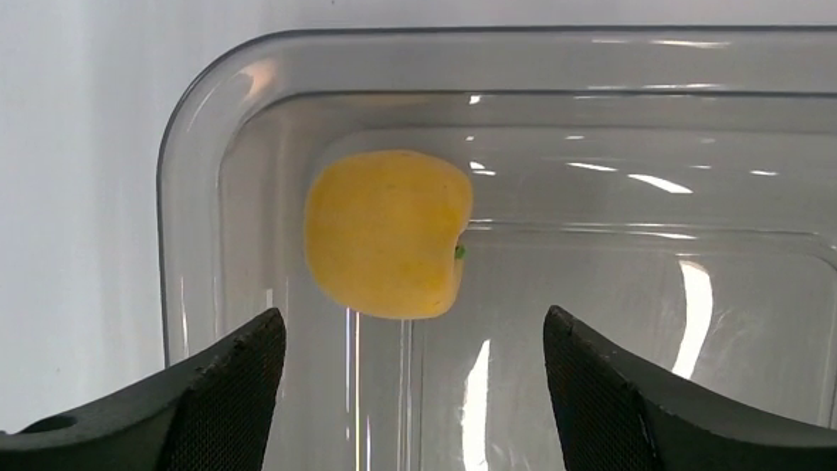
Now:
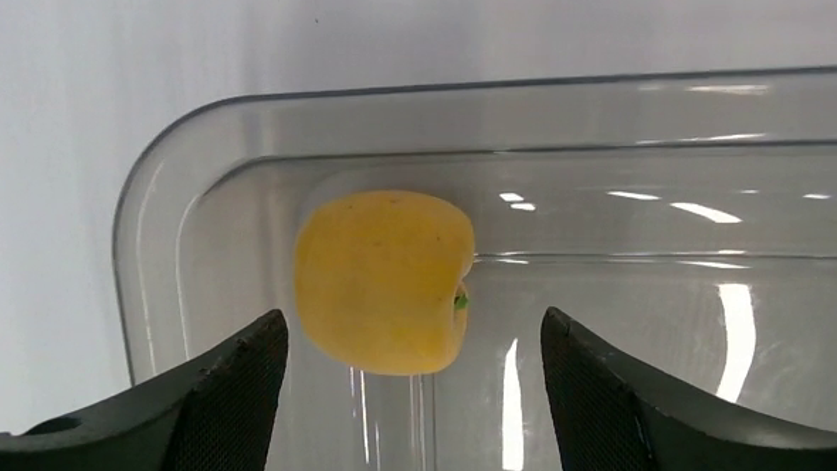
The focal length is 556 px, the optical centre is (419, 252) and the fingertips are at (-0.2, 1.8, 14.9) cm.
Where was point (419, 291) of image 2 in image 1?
[423, 236]
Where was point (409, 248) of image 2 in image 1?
[418, 193]
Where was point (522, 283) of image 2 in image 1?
[509, 249]
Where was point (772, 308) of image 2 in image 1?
[727, 276]
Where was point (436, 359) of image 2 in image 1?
[433, 304]
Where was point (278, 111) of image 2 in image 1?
[308, 47]
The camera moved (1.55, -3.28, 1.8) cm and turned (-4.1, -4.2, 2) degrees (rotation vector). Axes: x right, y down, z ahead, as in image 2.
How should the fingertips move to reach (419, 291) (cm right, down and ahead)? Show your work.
Same point in image 1: (423, 236)
Lens distortion: small
With the camera's turn undone = (423, 236) rotated by (4.1, 4.2, -2) degrees = (463, 195)
Disparity in y = 195 - 291 = -96 px
Pixels from centre = 195 - 252 = -57 px
Depth = (focal length * move down - pixels from centre * move ahead) / disparity = (556 * (-3.28) - (-57) * 1.8) / (-96) = (-1823.68 - (-102.6)) / (-96) = -1721.08 / (-96) = 17.9 cm
Right of the camera = (x - centre x) * depth / focal length = (419 - 419) * 17.9 / 556 = 0.0 cm
Down from the camera = (y - centre y) * depth / focal length = (291 - 252) * 17.9 / 556 = 1.3 cm
From the fingertips = (right, down, depth) - fingertips = (0.0, 1.3, 17.9) - (-0.2, 1.8, 14.9) = (0.2, -0.5, 3.0) cm
Would the fingertips close on that exact spot? no
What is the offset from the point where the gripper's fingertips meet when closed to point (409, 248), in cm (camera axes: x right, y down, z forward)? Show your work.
Same point in image 1: (418, 193)
Lens distortion: small
With the camera's turn undone = (418, 193) rotated by (4.1, 4.2, -2) degrees = (456, 152)
Disparity in y = 152 - 248 = -96 px
Pixels from centre = 152 - 252 = -100 px
Depth = (focal length * move down - pixels from centre * move ahead) / disparity = (556 * (-3.28) - (-100) * 1.8) / (-96) = (-1823.68 - (-180)) / (-96) = -1643.68 / (-96) = 17.1 cm
Right of the camera = (x - centre x) * depth / focal length = (409 - 419) * 17.1 / 556 = -0.3 cm
Down from the camera = (y - centre y) * depth / focal length = (248 - 252) * 17.1 / 556 = -0.1 cm
From the fingertips = (right, down, depth) - fingertips = (-0.3, -0.1, 17.1) - (-0.2, 1.8, 14.9) = (-0.1, -1.9, 2.2) cm
Would the fingertips close on that exact spot? no
